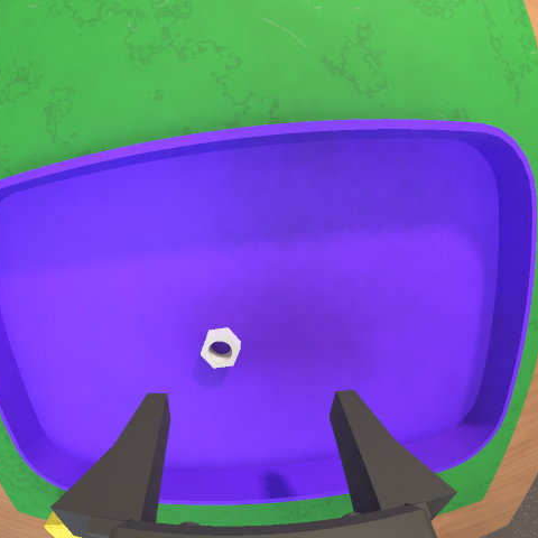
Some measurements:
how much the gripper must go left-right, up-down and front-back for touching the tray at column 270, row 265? right: 10 mm, up: 36 mm, forward: 49 mm
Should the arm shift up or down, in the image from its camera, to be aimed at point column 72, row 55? up
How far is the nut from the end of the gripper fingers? 42 mm
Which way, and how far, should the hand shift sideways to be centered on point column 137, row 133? left: 50 mm
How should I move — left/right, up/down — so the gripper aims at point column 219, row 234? left: 13 mm, up: 49 mm
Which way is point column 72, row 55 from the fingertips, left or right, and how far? left: 87 mm
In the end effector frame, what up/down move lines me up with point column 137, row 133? up: 93 mm
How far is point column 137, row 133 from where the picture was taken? 142 mm
